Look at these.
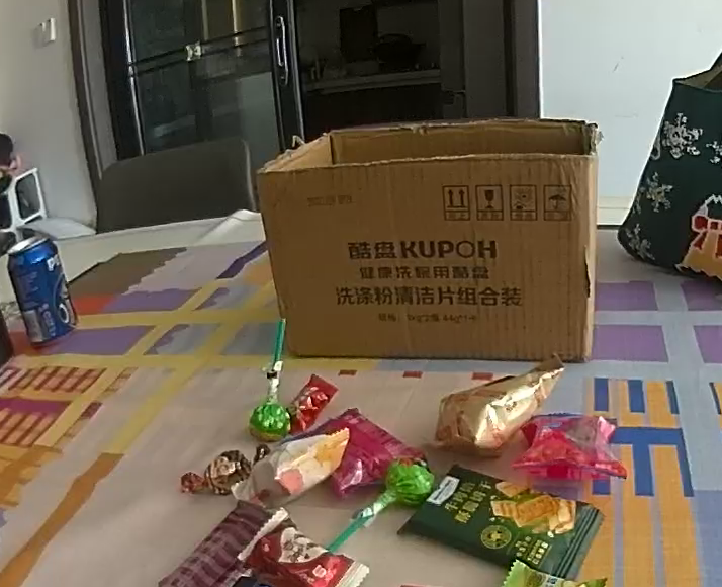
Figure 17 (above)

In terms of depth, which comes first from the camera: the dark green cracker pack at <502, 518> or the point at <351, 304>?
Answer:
the dark green cracker pack at <502, 518>
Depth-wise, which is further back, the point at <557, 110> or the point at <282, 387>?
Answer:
the point at <557, 110>
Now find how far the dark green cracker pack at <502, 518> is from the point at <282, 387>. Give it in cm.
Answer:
around 22.4 cm
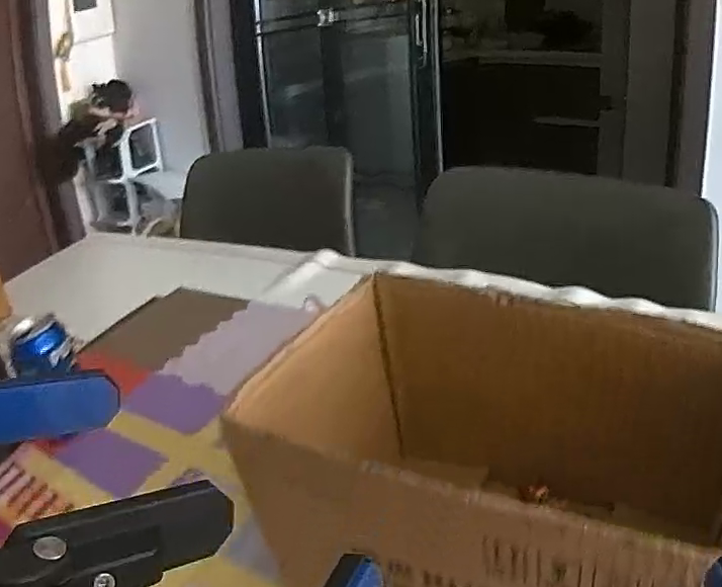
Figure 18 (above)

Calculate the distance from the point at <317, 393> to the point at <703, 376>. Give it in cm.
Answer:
around 21.1 cm
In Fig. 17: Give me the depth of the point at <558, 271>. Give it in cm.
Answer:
around 39.4 cm
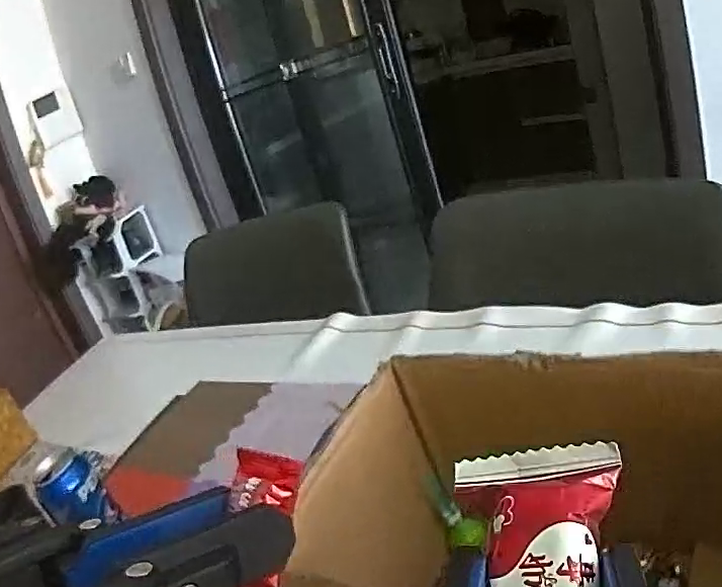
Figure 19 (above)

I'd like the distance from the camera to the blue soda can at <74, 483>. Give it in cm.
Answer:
around 50.0 cm
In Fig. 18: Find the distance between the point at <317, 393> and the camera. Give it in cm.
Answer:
around 34.9 cm
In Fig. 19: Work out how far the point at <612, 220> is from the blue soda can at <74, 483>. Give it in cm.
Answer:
around 60.2 cm
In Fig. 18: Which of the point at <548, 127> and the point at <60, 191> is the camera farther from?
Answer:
the point at <548, 127>
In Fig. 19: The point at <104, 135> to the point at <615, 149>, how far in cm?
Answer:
around 179.7 cm
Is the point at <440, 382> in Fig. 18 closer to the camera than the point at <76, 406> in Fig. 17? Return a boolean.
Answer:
true
